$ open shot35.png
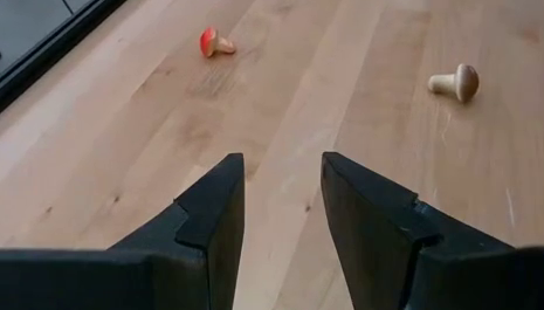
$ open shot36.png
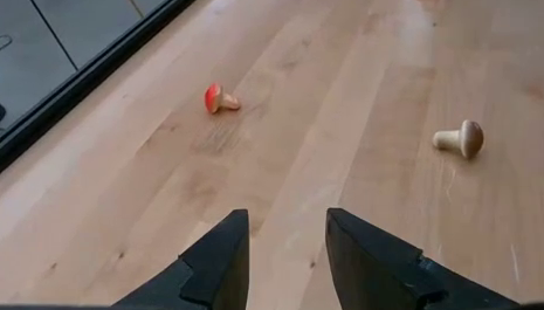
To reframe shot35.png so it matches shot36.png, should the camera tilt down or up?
Up.
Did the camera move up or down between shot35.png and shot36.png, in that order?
Up.
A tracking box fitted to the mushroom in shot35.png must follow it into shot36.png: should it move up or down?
Down.
